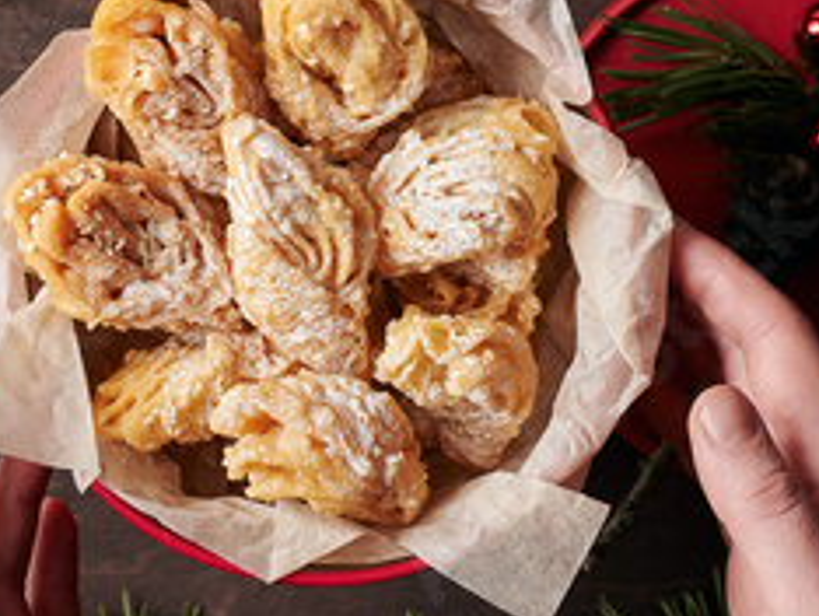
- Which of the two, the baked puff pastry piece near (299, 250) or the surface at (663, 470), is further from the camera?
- the surface at (663, 470)
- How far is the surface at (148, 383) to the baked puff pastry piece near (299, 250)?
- roughly 0.059 m
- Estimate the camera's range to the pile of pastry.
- roughly 0.619 m
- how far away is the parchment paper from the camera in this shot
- roughly 0.665 m
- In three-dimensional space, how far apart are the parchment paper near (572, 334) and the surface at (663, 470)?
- roughly 0.076 m
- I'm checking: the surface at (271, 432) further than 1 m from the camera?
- no
